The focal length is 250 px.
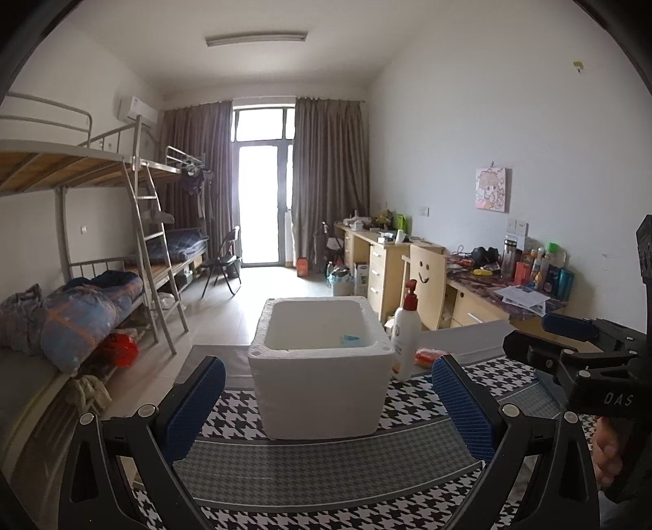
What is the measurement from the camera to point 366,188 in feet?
12.089

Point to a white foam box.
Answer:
(320,379)

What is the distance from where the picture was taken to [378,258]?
6.780ft

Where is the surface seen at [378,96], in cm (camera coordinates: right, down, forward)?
(73.2, -272.0, 285.1)

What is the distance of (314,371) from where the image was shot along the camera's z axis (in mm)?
274

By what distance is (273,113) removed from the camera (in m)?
3.238

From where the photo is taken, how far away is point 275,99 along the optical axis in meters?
3.039

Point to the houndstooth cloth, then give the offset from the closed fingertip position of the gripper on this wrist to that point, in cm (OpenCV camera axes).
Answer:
[326,461], offset (-0.2, 21.1, 15.5)

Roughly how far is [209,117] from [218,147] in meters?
0.579

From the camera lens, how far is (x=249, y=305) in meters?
2.549

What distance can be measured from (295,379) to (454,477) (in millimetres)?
266

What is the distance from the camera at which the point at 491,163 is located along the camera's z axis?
4.233 ft

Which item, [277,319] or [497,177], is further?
[497,177]

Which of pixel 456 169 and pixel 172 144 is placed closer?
pixel 456 169

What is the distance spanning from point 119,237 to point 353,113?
3795 millimetres

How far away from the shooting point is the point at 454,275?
45.14 inches

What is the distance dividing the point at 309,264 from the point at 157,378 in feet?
8.798

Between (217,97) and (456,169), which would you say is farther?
(217,97)

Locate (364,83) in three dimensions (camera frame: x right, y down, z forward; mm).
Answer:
(583, -3161, 3001)
